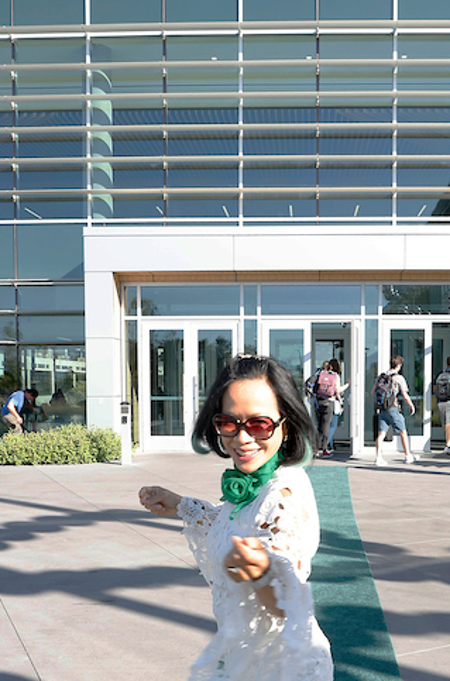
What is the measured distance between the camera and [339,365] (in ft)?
68.2

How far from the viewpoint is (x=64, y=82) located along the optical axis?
891 inches

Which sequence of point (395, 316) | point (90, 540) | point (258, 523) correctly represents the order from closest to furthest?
point (258, 523), point (90, 540), point (395, 316)

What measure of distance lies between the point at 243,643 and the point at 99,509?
985 centimetres

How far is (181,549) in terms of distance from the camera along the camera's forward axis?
9.00 metres

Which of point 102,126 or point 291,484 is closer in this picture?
point 291,484

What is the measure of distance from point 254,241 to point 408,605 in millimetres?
14621

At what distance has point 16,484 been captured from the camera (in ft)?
50.2

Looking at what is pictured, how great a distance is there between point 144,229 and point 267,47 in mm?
5094

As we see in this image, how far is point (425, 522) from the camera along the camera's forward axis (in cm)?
1037

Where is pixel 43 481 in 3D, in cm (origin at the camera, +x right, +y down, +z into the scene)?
(-306, 242, 1569)

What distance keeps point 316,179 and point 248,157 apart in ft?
5.31

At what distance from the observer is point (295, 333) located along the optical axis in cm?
2114

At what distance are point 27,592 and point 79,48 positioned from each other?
17740 millimetres

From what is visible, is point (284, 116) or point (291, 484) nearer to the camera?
point (291, 484)

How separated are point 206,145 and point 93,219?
10.1 ft

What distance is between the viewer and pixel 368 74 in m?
21.7

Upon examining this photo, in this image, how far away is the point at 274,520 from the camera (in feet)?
7.35

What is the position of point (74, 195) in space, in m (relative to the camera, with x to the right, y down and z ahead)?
(-3.37, -3.20, 22.10)

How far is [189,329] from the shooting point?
2184 centimetres

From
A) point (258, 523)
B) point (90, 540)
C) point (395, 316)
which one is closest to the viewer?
point (258, 523)

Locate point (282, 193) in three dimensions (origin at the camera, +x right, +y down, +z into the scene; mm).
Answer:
(1359, -3240, 21415)
